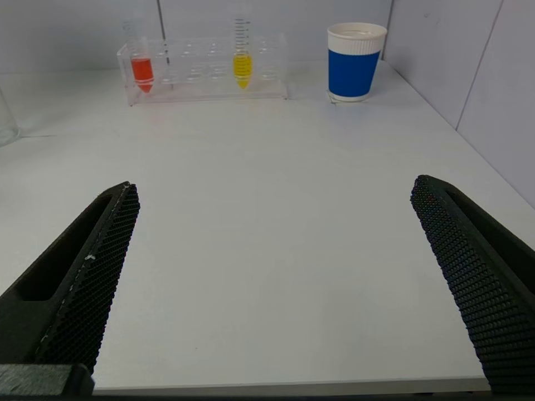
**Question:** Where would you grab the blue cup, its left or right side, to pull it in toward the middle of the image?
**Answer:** left

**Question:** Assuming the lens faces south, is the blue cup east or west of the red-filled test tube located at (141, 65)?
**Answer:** west

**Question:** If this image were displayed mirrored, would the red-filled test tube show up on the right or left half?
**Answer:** right

